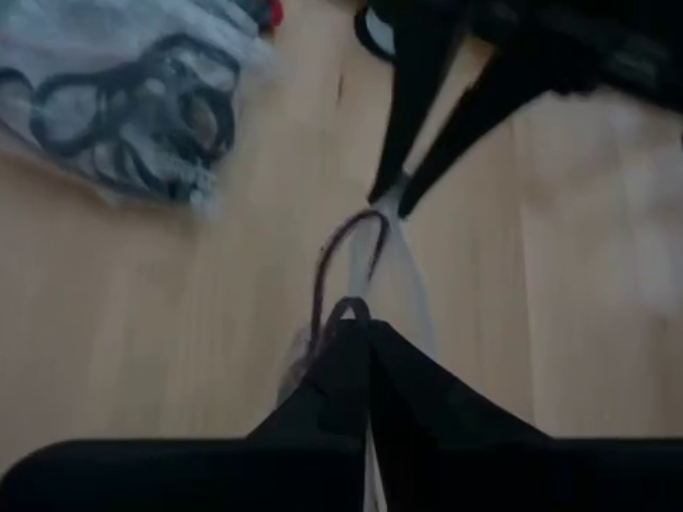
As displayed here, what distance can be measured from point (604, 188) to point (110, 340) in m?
0.444

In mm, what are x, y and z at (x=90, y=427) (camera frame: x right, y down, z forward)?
(-134, 91, 238)

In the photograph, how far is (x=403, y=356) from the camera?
0.085m

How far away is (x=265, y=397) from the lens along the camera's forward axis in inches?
10.86

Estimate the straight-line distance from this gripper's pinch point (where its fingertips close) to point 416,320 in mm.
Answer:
226

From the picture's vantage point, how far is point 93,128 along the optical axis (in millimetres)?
261

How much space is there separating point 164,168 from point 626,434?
39.1 cm

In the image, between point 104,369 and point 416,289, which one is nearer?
point 104,369

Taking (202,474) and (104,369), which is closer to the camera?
(202,474)

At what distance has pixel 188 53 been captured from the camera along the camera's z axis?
30.2 centimetres

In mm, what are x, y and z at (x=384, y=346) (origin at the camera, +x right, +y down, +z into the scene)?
(8, 18, 90)

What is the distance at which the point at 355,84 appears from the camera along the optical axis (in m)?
0.384

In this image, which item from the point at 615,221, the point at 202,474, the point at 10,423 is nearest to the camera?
the point at 202,474

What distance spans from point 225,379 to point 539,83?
0.223m

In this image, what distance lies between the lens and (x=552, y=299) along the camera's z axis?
38.1cm

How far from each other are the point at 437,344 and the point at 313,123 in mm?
191

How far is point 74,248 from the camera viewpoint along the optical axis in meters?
0.265

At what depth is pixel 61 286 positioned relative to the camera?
0.256 m

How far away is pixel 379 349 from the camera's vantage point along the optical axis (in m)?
0.089

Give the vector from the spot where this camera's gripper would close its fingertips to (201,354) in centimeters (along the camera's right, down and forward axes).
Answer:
(-9.0, 3.9, 16.1)

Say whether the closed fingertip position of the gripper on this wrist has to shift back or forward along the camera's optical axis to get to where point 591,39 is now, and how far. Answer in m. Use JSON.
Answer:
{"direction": "forward", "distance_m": 0.021}

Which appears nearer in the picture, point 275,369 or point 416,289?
point 275,369

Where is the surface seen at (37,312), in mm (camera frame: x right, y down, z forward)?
(-169, 31, 247)

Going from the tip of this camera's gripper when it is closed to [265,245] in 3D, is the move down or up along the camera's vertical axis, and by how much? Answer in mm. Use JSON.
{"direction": "up", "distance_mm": 27}

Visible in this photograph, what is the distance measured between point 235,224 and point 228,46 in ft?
0.421

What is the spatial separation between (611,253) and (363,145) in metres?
0.249

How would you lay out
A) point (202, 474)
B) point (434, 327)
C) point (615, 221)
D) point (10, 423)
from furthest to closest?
point (615, 221) > point (434, 327) > point (10, 423) > point (202, 474)
